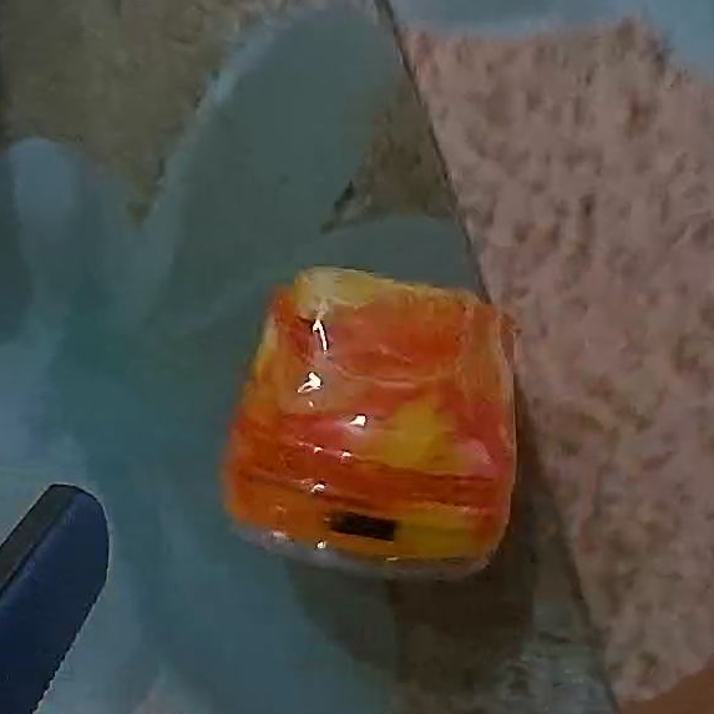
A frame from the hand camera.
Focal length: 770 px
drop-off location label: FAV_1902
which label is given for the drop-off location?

The drop-off location label is FAV_1902.

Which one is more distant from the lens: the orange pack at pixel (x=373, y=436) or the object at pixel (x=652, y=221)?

The object at pixel (x=652, y=221)

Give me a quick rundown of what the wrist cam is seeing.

A shiny wrapped item in orange, red and yellow sits near the middle, on a surface with large pale blue-green shapes. To the right of a diagonal edge is a mottled pinkish area. A dark blue piece, possibly part of the gripper, pokes in from the lower left.

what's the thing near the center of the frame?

a shiny plastic-wrapped pack

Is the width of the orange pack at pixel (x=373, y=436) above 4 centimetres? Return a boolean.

True

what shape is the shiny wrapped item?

roughly a rounded square block

